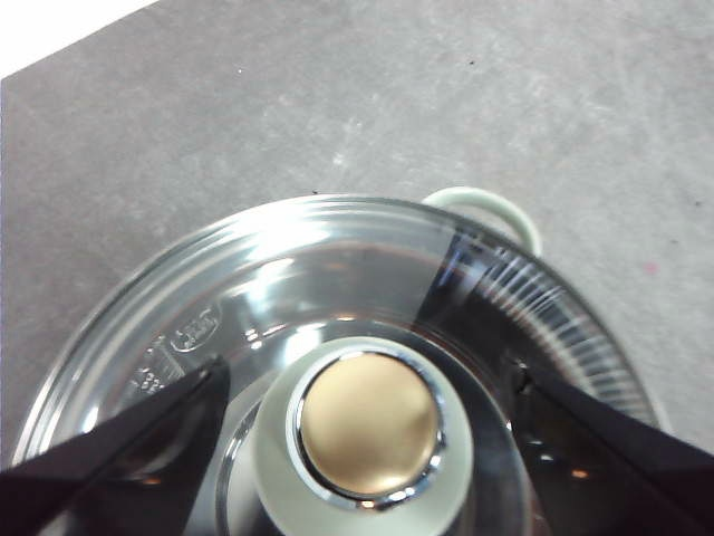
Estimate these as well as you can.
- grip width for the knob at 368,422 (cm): 3.7
